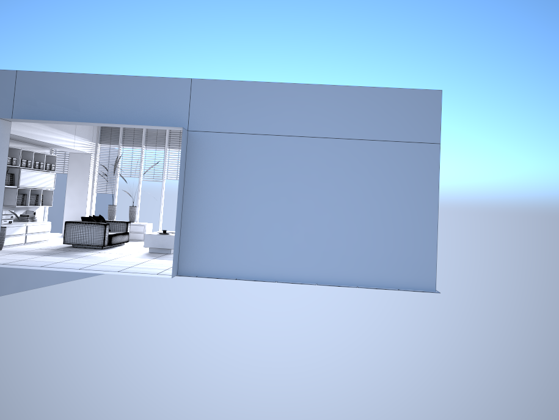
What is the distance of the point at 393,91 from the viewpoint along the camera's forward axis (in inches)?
323

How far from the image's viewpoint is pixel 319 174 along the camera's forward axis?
8249 millimetres

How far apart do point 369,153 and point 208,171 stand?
251 centimetres

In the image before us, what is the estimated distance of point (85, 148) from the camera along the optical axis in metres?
14.0

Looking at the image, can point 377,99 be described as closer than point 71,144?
Yes

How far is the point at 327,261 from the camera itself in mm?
8259

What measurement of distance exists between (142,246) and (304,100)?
6.29 m

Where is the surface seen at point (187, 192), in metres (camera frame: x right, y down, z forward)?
(-1.43, -0.27, 8.34)

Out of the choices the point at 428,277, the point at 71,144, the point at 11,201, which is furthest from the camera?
the point at 71,144

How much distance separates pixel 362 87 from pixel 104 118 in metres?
4.08

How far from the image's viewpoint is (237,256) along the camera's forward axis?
8.31 metres

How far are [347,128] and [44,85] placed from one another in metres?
4.86

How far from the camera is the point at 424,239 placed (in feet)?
26.9

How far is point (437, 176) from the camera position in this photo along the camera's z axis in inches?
322

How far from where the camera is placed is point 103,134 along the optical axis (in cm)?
1479

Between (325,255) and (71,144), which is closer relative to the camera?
(325,255)

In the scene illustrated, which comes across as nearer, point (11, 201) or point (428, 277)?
point (428, 277)

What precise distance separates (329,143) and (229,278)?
2.56 metres

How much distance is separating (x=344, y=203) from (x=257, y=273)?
1.70 metres

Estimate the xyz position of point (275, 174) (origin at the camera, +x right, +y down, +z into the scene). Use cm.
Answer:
(-6, -54, 828)

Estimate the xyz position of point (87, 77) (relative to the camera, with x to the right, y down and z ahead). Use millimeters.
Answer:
(-3051, -2090, 8393)

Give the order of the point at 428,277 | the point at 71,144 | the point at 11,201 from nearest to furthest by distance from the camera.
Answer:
the point at 428,277, the point at 11,201, the point at 71,144

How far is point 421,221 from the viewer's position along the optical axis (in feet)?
26.9
